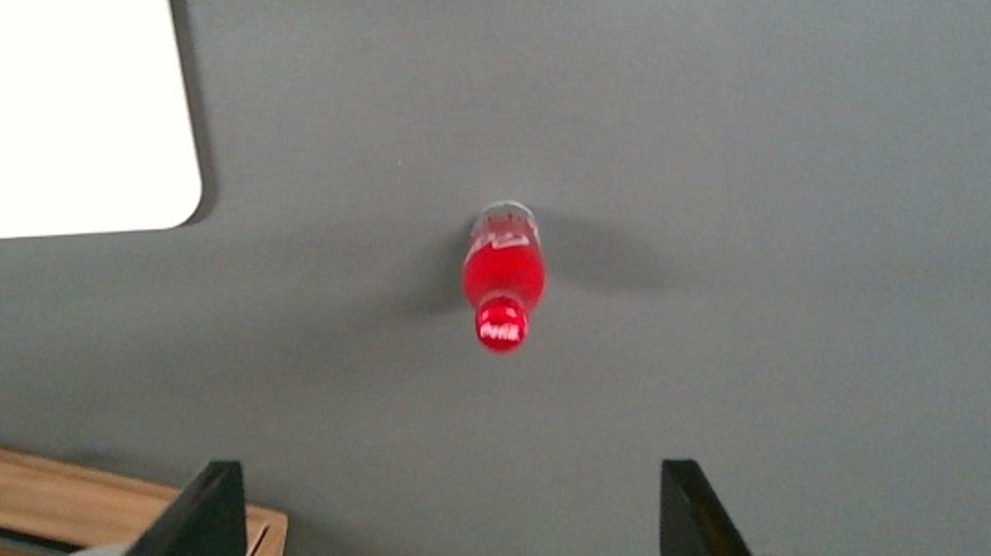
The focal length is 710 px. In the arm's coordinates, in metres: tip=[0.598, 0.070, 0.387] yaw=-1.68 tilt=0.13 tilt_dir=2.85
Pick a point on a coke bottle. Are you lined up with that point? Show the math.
Coke bottle: at (501, 272)
Going straight down, the gripper lands at: (490, 169)
Offset right in the picture ≈ 0.009 m
Offset up in the picture ≈ -0.037 m
Picture right, in the arm's axes = (cos(yaw), sin(yaw)) = (cos(-1.68), sin(-1.68)) = (-0.109, -0.994)
Picture up, in the arm's axes = (-sin(yaw), cos(yaw)) = (0.994, -0.109)
Move = offset right × picture right + offset up × picture up = 0.009 × (-0.109, -0.994) + (-0.037) × (0.994, -0.109) = (-0.038, -0.005) m
New position = tip + move = (0.598, 0.070) + (-0.038, -0.005) = (0.560, 0.065) m
Distance to move = √((-0.038)² + (-0.005)²) = 0.038 m
Lined up (within 0.02 m)? 0.038 ≥ 0.02, so no
